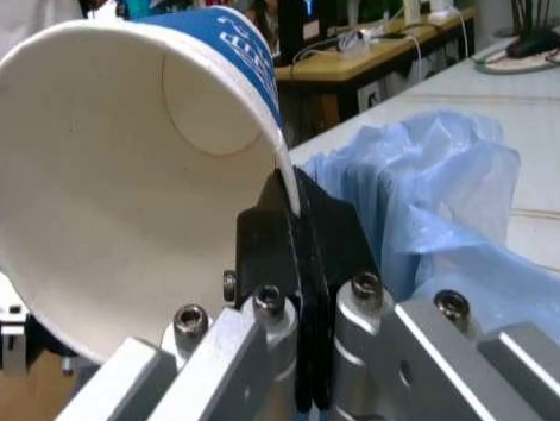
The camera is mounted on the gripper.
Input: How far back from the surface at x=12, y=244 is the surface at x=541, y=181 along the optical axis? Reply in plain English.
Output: With the surface at x=12, y=244 set to zero depth, the surface at x=541, y=181 sits at 36.6 centimetres.
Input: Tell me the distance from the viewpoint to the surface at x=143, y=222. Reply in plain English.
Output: Measured from the camera, the surface at x=143, y=222 is 18.5 centimetres away.
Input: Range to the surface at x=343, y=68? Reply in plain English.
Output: The surface at x=343, y=68 lies at roughly 147.5 centimetres from the camera.
